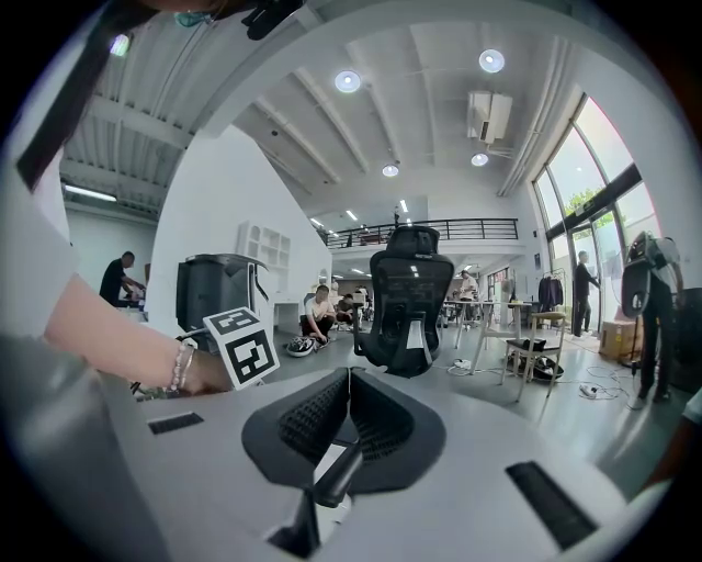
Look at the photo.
Question: Measured from the camera, is pixel (450, 351) farther than pixel (437, 182)? Write 1 for yes and 0 for no.
Answer: 0

Question: How much more distant from the viewpoint is pixel (344, 206) than pixel (418, 226) (m)? Round it.
Answer: Estimated 5.8 m.

Question: For this image, determine the depth of pixel (274, 180). Report lengths in m. Round it.
Answer: Close to 2.8 m.

Question: Compared with pixel (494, 202), is pixel (262, 204) farther from the camera? Write 1 for yes and 0 for no.
Answer: 0

Question: How far from pixel (418, 226) is pixel (344, 206) (m)? Round it.
Answer: Just about 6.5 m.

